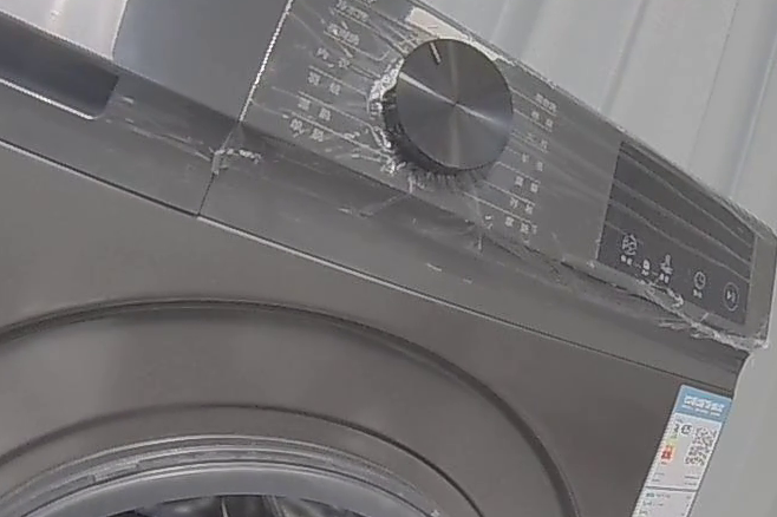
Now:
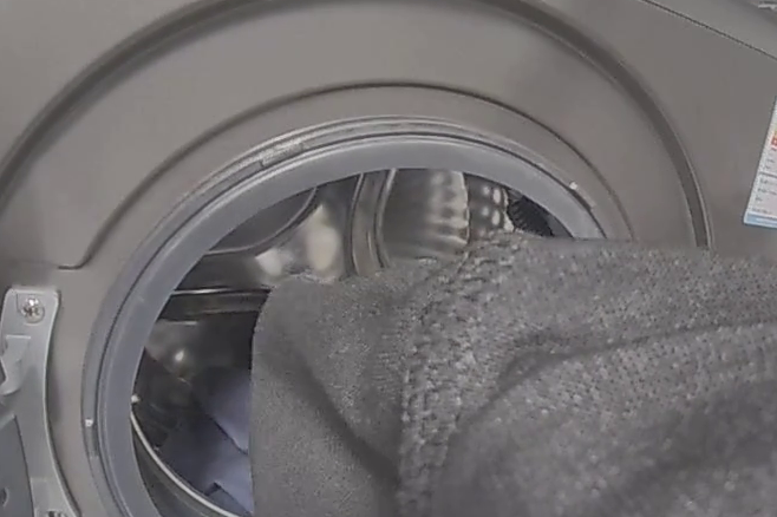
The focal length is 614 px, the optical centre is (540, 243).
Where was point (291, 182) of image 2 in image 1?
[130, 497]
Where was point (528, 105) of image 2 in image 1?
[393, 432]
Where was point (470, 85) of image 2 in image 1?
[330, 411]
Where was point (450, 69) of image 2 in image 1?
[310, 394]
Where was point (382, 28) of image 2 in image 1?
[239, 351]
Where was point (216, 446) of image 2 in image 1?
out of view
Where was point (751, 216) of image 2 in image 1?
out of view
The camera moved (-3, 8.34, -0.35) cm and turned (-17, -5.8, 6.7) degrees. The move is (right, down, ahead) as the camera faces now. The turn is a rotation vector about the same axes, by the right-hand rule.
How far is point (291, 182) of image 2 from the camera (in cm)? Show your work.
Match in image 1: (130, 497)
Lens distortion: too large to triangulate
Depth ≈ 26.4 cm
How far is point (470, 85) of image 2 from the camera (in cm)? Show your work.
Match in image 1: (330, 411)
Lens distortion: too large to triangulate
Depth ≈ 30.3 cm
